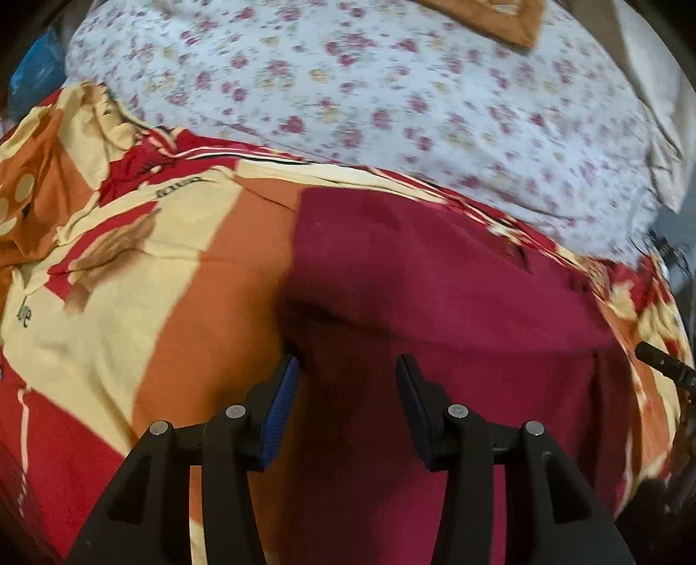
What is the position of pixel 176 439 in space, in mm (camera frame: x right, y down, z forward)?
(-55, 47, 63)

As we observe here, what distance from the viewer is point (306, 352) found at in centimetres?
14.6

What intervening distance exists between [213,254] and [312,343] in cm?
10.1

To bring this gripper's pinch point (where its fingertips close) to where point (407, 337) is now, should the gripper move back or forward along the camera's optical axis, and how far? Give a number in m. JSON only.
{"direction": "forward", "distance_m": 0.026}

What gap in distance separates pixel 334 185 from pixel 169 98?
0.30m

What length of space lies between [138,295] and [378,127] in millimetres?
329

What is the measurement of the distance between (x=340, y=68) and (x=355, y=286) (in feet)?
1.04

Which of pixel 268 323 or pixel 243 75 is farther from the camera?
pixel 243 75

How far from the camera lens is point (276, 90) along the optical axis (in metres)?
0.27

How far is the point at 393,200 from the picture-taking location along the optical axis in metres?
0.20

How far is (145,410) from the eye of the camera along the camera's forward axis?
0.336 feet

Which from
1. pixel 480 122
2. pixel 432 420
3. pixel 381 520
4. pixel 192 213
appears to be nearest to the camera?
pixel 432 420

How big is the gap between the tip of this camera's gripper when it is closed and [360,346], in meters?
0.02

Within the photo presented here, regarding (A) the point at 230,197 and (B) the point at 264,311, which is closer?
(B) the point at 264,311

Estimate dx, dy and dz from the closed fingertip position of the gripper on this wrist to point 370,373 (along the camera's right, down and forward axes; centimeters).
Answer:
(1.3, 1.0, 1.1)

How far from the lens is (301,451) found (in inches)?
4.51

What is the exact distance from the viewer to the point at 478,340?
0.17m

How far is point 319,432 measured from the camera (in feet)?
0.40

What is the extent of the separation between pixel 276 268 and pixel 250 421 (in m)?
0.13

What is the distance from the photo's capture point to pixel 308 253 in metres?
0.18

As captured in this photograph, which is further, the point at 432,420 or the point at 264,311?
the point at 264,311

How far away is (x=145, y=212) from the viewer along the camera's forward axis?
0.20 metres

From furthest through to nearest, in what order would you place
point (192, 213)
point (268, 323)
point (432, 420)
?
point (192, 213) > point (268, 323) > point (432, 420)

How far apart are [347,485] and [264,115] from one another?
391 mm

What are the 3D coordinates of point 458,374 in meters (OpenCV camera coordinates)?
(0.070, 0.053, 0.155)

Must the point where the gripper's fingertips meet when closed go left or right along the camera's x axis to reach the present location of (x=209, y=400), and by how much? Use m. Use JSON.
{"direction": "left", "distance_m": 0.073}

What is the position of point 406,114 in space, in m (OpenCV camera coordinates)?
(0.078, -0.239, 0.296)
